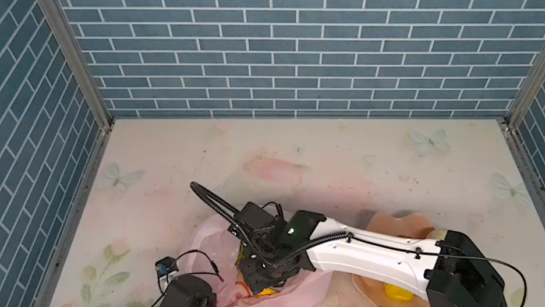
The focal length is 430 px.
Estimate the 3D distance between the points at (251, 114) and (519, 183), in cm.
75.3
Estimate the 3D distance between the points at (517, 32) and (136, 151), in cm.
102.9
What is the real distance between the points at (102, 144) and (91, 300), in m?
0.497
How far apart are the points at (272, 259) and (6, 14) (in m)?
0.722
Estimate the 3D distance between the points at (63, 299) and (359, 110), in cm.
88.0
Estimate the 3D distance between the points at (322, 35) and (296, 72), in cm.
13.0
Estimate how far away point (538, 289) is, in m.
0.943
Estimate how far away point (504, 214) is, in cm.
104.9
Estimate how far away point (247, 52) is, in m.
1.096
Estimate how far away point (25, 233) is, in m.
0.902
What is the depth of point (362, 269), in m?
0.576
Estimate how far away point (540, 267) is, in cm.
95.3
